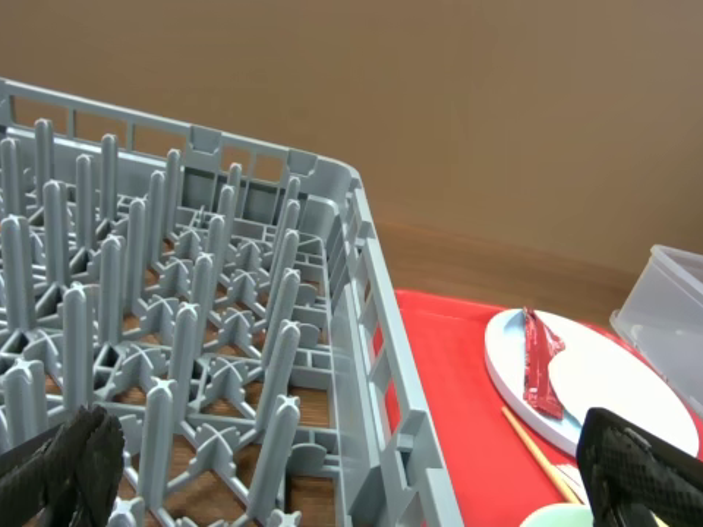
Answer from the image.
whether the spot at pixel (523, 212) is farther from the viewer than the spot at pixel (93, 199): yes
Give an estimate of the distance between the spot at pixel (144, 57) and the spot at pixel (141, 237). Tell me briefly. Somewhere around 28.4 cm.
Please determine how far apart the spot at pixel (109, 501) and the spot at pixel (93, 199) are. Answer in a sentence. My estimate is 33.7 cm.
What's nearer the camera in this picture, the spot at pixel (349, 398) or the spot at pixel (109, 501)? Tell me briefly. Should be the spot at pixel (109, 501).
